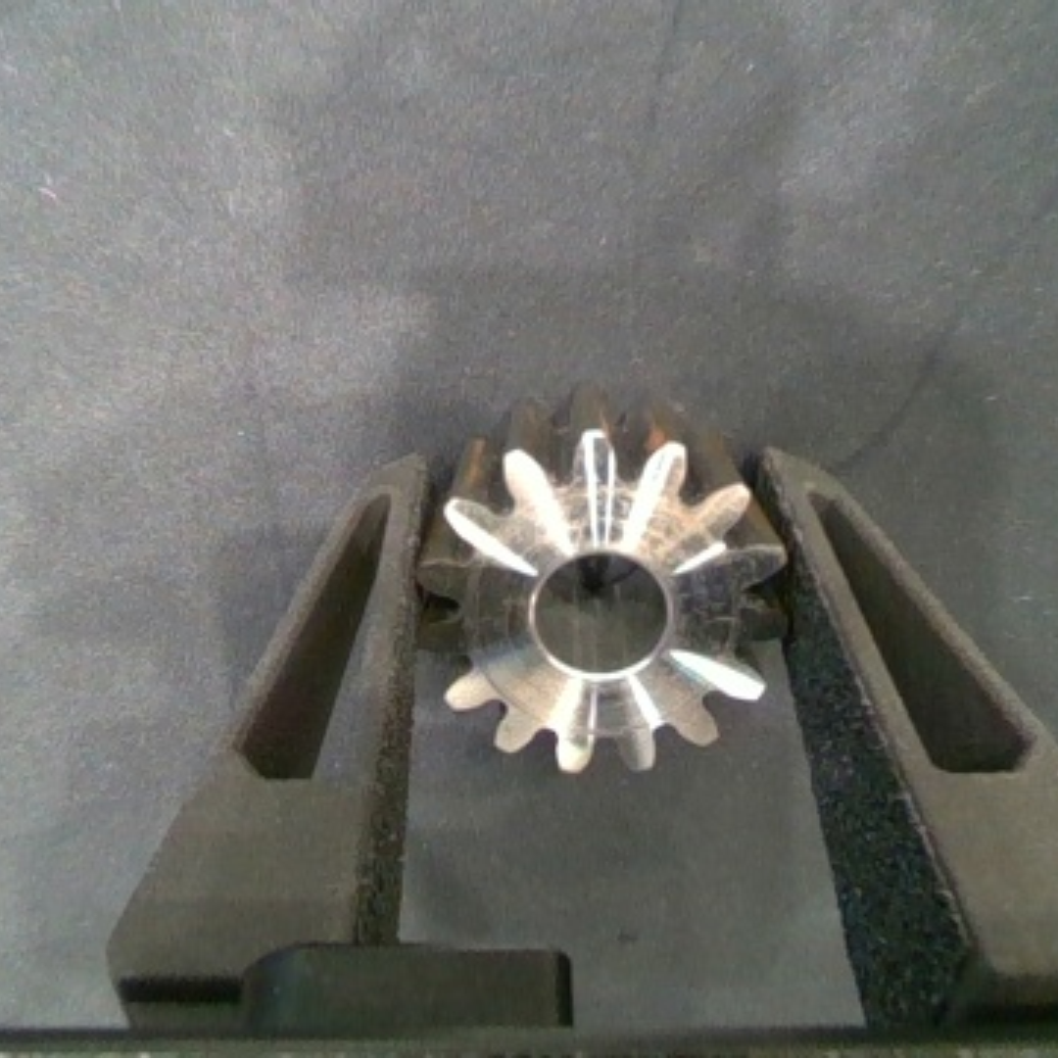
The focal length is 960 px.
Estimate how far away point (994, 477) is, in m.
0.122
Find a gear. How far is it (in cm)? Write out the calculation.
Position in the image: (609, 577)
Edge pixels: (464, 602), (743, 598)
Size in pixels = √((743 - 464)² + (602 - 598)²) = 279 px
Physical size ≈ 3.0 cm
Distance = focal length × physical size / size in pixels = 960 × 3.0 / 279 = 10.3 cm
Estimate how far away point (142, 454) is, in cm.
13.0
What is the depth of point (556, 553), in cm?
10.1
